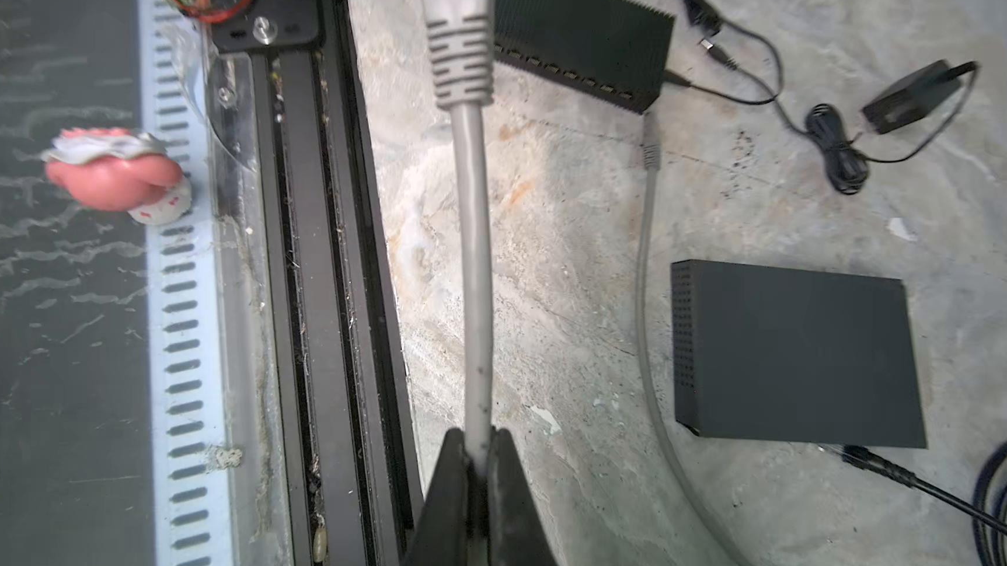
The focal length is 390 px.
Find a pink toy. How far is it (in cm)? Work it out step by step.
Pixel: (116, 170)
Edges: (107, 210), (130, 132)
Span in pixels = √((130 - 107)² + (210 - 132)²) = 81 px
True span ≈ 4.0 cm
Distance from the camera = focal length × true span / span in pixels = 390 × 4.0 / 81 = 19.3 cm
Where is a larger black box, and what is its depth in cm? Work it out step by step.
Pixel: (793, 343)
Edges: (673, 346), (914, 360)
Span in pixels = √((914 - 673)² + (360 - 346)²) = 241 px
True span ≈ 16.2 cm
Distance from the camera = focal length × true span / span in pixels = 390 × 16.2 / 241 = 26.2 cm
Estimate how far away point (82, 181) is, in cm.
19.5
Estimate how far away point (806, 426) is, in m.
0.248
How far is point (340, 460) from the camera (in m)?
0.235
